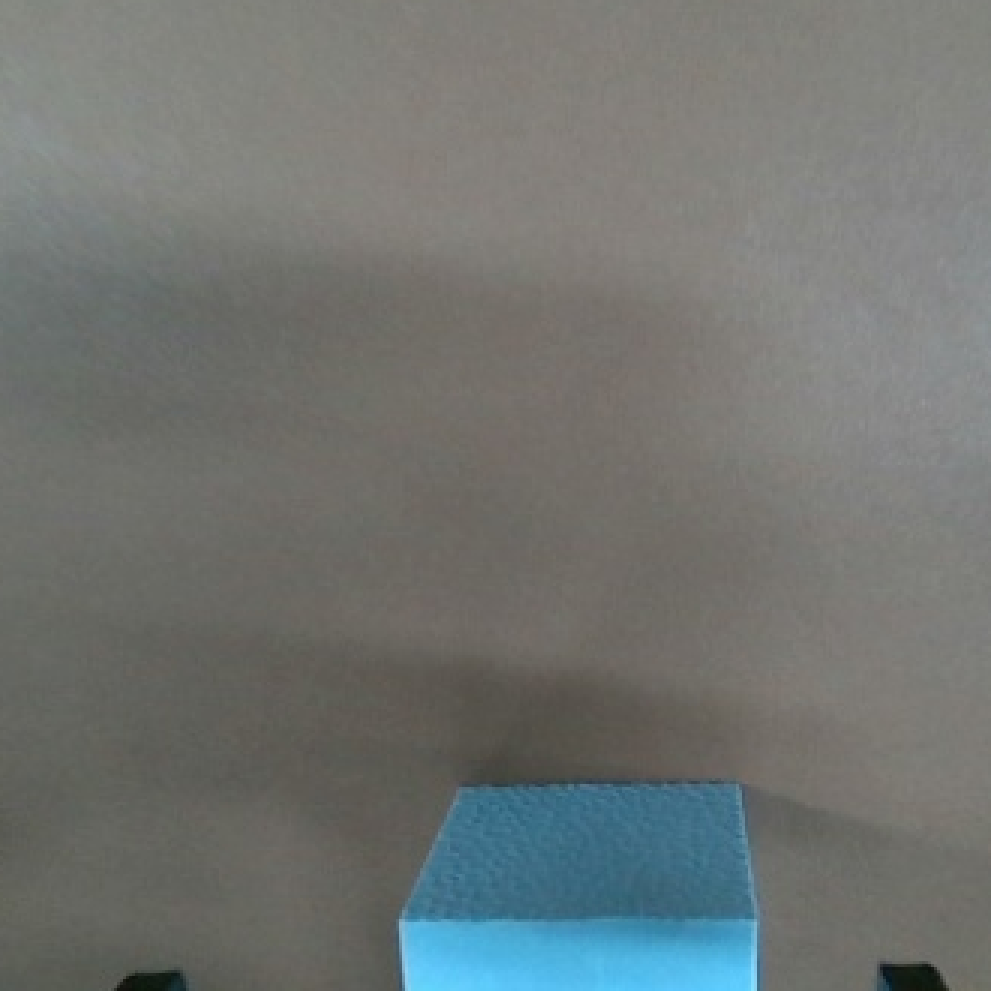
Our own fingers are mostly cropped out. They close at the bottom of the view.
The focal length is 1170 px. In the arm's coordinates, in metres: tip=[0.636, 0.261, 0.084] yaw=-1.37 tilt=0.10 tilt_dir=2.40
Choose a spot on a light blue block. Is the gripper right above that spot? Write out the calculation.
Light blue block: at (581, 920)
Where the gripper would land: (571, 842)
Gap right in the image ≈ 0.004 m
Gap up in the image ≈ -0.005 m
Image right, in the arm's axes = (cos(yaw), sin(yaw)) = (cos(-1.37), sin(-1.37)) = (0.199, -0.980)
Image up, in the arm's axes = (-sin(yaw), cos(yaw)) = (0.980, 0.199)
Move = gap right · image right + gap up · image up = 0.004 · (0.199, -0.980) + (-0.005) · (0.980, 0.199) = (-0.004, -0.005) m
New position = tip + move = (0.636, 0.261) + (-0.004, -0.005) = (0.632, 0.256) m
Length of the move = √((-0.004)² + (-0.005)²) = 0.006 m
Lined up (within 0.02 m)? 0.006 < 0.02, so yes
